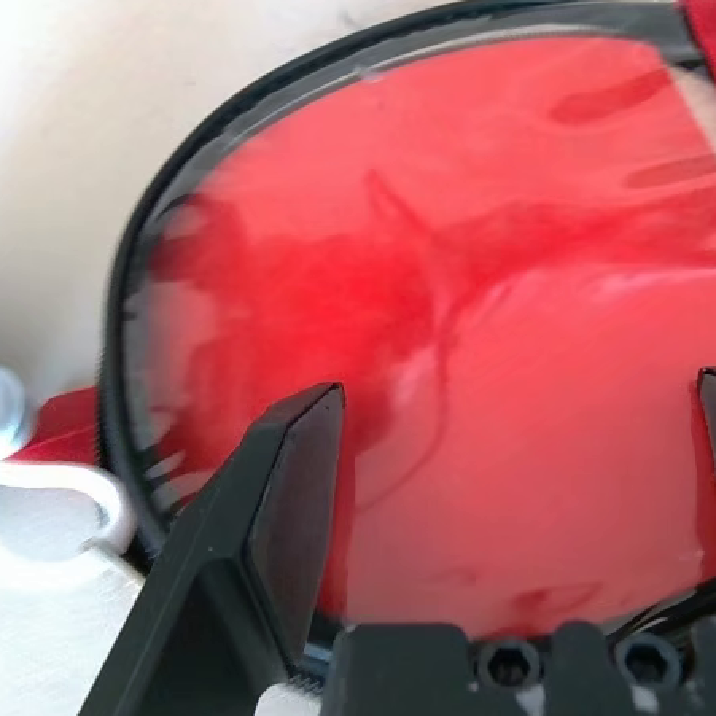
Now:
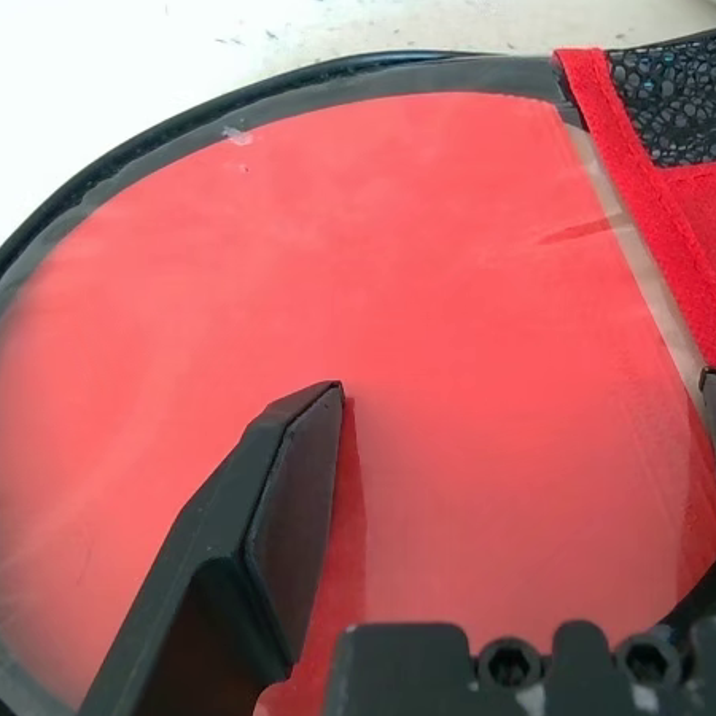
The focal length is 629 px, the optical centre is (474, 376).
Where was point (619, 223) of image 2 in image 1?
out of view
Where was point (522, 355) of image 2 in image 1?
[641, 278]
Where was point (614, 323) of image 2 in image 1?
out of view
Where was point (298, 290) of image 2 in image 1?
[425, 212]
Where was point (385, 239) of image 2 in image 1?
[507, 167]
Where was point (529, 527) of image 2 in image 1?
[649, 435]
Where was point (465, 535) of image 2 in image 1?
[589, 440]
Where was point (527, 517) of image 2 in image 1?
[647, 427]
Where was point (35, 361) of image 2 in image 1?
[187, 272]
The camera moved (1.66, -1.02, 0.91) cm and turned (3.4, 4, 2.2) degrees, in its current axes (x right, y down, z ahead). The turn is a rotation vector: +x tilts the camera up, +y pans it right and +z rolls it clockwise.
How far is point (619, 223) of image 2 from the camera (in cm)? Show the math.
Match in image 1: out of view, so can't triangulate
Estimated depth ≈ 15.0 cm
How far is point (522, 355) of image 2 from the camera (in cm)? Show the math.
Match in image 1: (641, 278)
Lens distortion: small
Corrected for the turn = (641, 278) rotated by (-3.4, -4, -2.2) degrees = (591, 312)
Disparity in x = 591 - 522 = 69 px
Pixels from centre = 591 - 474 = 117 px
Depth = (focal length × move right - pixels from centre × move ahead) / disparity = (629 × 1.66 - 117 × 0.91) / 69 = (1044.14 - 106.47) / 69 = 937.67 / 69 = 13.6 cm
